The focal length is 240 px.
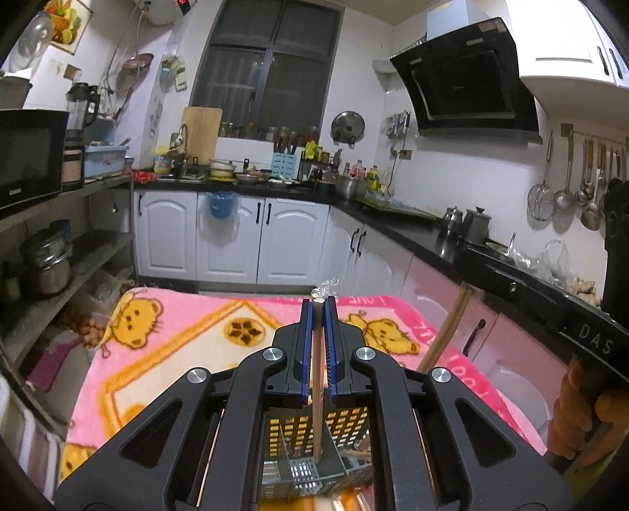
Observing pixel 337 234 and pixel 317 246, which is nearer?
pixel 337 234

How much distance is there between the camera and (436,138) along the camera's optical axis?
52.88 inches

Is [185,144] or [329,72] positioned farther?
[329,72]

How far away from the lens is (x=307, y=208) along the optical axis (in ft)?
4.930

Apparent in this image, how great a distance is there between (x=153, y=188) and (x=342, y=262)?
120.6 cm

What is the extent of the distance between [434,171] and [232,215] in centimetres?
130.5

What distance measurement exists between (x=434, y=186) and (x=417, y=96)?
2.005 ft

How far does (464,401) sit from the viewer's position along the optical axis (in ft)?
0.170

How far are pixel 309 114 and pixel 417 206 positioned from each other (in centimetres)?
120.0

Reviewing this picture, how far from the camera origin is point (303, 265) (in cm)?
164.9

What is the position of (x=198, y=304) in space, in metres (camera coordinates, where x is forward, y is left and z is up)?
(0.529, 0.281, -0.130)

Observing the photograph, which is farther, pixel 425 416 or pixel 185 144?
pixel 185 144

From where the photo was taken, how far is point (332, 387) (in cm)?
6.7

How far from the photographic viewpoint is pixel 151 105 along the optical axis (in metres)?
1.228

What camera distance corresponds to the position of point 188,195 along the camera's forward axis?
1.267m

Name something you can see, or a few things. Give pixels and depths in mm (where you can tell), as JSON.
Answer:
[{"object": "perforated holder", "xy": [302, 436], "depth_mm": 221}, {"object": "chopstick", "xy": [317, 393]}]

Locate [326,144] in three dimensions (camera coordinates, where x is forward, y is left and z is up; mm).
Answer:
(1917, -106, 902)

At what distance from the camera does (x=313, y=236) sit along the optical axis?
5.180 feet
